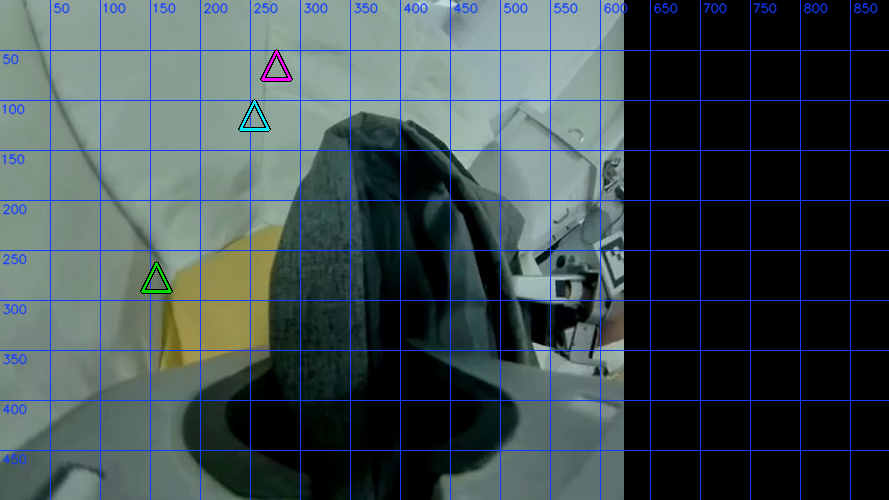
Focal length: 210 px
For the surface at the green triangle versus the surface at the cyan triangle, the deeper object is the surface at the cyan triangle.
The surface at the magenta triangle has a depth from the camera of nineteen centimetres.
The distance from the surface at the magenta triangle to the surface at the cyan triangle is six centimetres.
